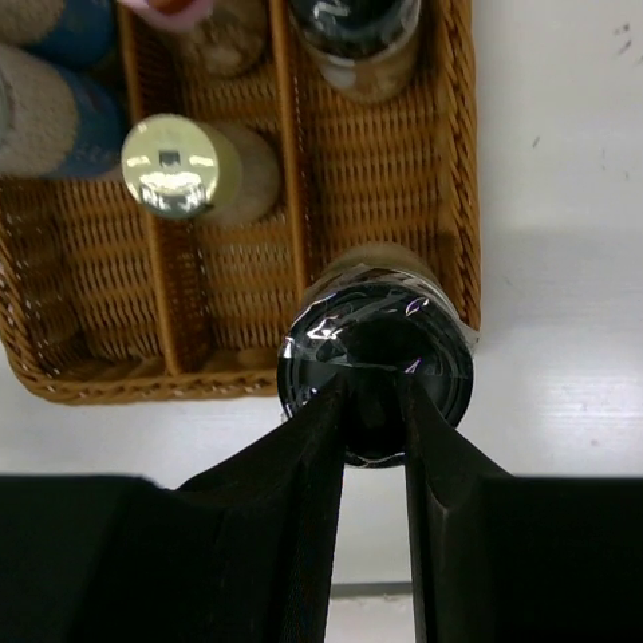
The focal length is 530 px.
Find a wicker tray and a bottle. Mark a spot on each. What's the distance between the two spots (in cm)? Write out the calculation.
Wicker tray: pixel (123, 304), depth ≈ 37.0 cm
Bottle: pixel (213, 173), depth ≈ 24.6 cm
Gap in the image plane ≈ 12.2 cm
Depth gap = 37.0 − 24.6 = 12.4 cm
Straight-line distance = √(gap in the image plane² + depth gap²) = √(12.2² + 12.4²) = 17.4 cm
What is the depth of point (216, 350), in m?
0.38
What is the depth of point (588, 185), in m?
0.36
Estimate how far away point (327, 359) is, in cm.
16.2
